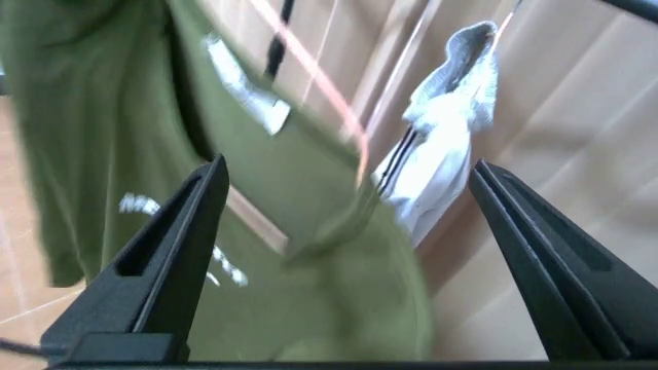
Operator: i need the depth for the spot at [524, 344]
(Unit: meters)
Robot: 0.700
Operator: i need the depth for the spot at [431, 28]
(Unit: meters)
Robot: 0.647
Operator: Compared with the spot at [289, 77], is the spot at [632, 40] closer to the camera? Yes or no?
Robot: yes
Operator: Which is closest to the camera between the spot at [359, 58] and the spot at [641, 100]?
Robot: spot at [641, 100]
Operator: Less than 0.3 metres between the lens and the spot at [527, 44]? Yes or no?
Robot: no
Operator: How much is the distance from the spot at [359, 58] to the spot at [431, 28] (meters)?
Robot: 0.173
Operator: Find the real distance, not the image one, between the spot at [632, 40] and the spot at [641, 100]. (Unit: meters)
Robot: 0.085
